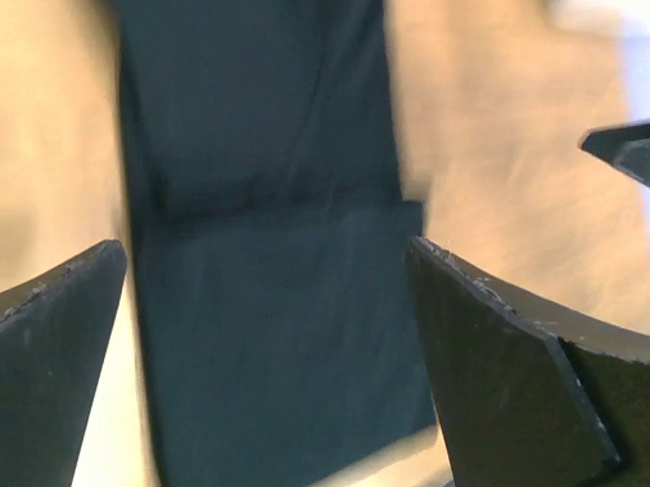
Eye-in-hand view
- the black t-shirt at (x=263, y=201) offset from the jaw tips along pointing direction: 10.4 cm.
